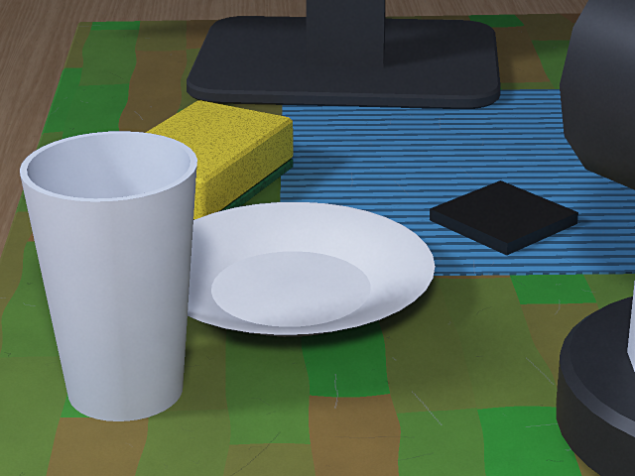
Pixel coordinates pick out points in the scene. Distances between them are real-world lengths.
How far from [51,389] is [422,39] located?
514mm

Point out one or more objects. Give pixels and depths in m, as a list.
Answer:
- cup (115, 265): 0.616 m
- monitor (347, 59): 1.046 m

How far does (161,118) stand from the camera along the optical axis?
99.1 cm

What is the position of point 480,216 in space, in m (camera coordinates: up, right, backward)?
(0.012, 0.092, -0.830)

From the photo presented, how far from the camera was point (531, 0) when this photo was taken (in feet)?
10.887

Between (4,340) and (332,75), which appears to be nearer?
(4,340)

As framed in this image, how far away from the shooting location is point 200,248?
78.6cm

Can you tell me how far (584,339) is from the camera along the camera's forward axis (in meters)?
0.654

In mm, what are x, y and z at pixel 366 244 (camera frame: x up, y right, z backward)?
(-3, 27, -792)

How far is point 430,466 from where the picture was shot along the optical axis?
0.628 m

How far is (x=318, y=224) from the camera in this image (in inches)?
31.88

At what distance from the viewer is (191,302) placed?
2.395 ft

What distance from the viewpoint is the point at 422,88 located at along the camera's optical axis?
100.8 centimetres

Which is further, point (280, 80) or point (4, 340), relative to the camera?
point (280, 80)

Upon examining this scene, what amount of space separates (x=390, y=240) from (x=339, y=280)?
0.128 ft

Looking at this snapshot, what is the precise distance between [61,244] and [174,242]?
0.157 ft

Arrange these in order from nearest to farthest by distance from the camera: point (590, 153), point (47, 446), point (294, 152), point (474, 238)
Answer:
1. point (590, 153)
2. point (47, 446)
3. point (474, 238)
4. point (294, 152)

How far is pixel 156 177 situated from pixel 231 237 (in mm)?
138
